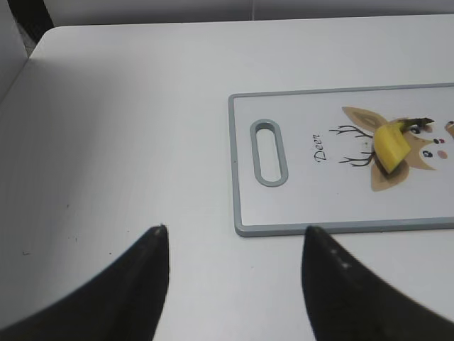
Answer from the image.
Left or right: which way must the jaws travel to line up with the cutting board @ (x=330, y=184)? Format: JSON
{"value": "right"}
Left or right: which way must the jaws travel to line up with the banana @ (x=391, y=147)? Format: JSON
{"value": "right"}
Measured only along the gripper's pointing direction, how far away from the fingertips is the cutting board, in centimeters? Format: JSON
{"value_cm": 27.4}
